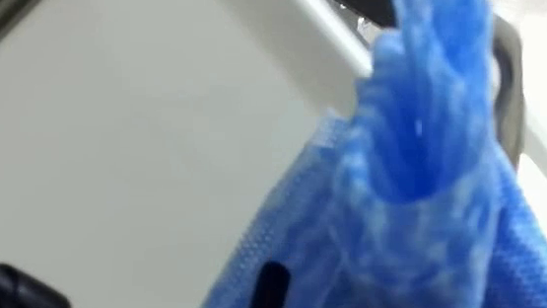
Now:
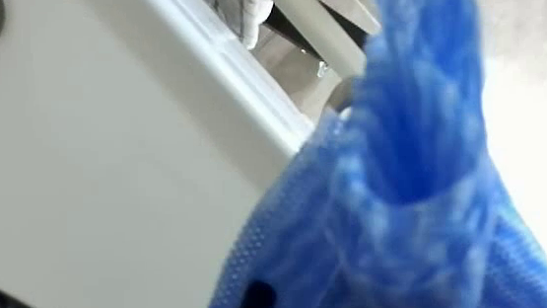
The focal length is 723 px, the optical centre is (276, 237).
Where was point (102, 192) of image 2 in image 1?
[181, 159]
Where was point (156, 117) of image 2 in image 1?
[244, 72]
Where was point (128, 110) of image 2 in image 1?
[212, 63]
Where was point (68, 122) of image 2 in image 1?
[143, 78]
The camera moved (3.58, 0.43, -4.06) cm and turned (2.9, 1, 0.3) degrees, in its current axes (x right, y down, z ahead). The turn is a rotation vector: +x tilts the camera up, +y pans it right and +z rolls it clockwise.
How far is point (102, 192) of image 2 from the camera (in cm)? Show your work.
Match in image 1: (181, 159)
Lens distortion: small
Without the rotation = (181, 159) rotated by (-2.9, -1, -0.3) degrees = (168, 196)
Parallax in x = 168 - 102 = 66 px
Pixels from centre = 168 - 276 = -108 px
Depth = (focal length * move right - pixels from centre * move ahead) / parallax = (723 * 3.58 - (-108) * (-4.06)) / 66 = (2588.34 - 438.48) / 66 = 2149.86 / 66 = 32.6 cm
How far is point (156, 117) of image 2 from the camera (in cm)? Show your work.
Match in image 1: (244, 72)
Lens distortion: small
Without the rotation = (244, 72) rotated by (-2.9, -1, -0.3) degrees = (231, 110)
Parallax in x = 231 - 156 = 75 px
Pixels from centre = 231 - 276 = -45 px
Depth = (focal length * move right - pixels from centre * move ahead) / parallax = (723 * 3.58 - (-45) * (-4.06)) / 75 = (2588.34 - 182.7) / 75 = 2405.64 / 75 = 32.1 cm
